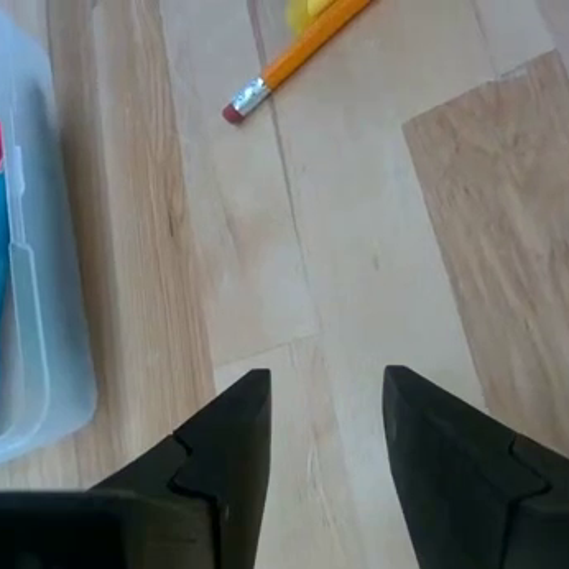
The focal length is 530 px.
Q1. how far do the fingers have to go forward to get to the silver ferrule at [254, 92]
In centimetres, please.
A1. ~11.5 centimetres

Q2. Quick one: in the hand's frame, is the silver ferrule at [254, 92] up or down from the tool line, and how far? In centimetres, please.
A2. up by 6.1 centimetres

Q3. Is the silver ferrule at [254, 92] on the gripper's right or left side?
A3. left

